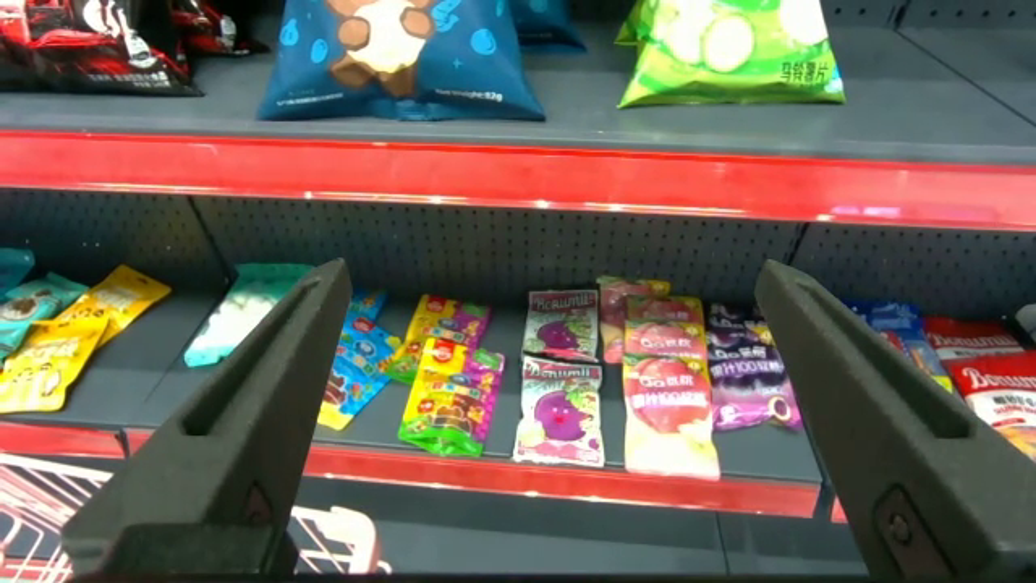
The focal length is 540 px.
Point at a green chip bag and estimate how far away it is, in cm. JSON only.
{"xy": [732, 51], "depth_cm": 38.7}
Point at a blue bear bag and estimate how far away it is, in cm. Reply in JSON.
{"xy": [397, 59], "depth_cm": 35.9}
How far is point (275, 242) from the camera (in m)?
0.88
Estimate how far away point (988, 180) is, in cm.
34.8
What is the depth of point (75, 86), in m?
0.44
